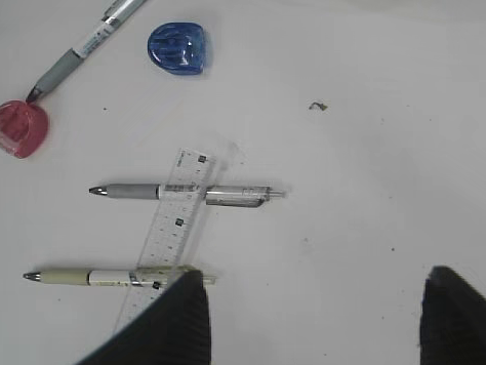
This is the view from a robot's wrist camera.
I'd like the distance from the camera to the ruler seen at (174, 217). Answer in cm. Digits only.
37.7

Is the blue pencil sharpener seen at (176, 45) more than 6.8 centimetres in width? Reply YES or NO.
NO

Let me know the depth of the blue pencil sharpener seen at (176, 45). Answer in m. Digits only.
0.375

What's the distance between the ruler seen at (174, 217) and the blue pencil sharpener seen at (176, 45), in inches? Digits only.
5.0

